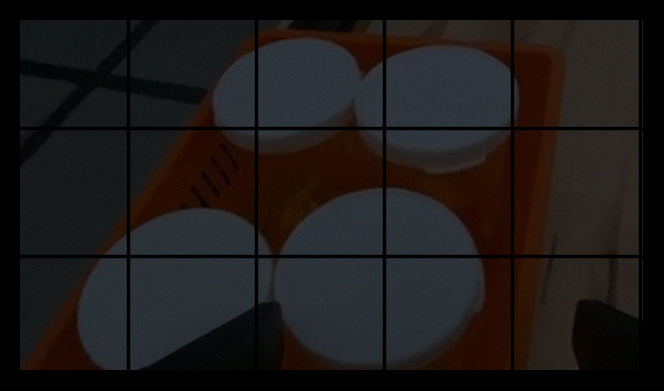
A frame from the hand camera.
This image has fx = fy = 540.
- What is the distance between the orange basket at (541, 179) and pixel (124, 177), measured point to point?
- 149.5 cm
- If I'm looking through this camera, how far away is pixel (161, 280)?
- 12.2 cm
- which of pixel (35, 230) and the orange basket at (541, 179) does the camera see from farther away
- pixel (35, 230)
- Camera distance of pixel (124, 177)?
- 150.4 cm
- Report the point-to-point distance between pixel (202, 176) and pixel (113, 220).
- 132.2 cm
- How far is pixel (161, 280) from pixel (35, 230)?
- 149.8 cm
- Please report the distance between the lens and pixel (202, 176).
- 18.5 cm
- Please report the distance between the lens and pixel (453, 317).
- 10.4 cm
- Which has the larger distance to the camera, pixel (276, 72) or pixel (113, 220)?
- pixel (113, 220)
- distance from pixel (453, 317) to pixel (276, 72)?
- 9.5 cm
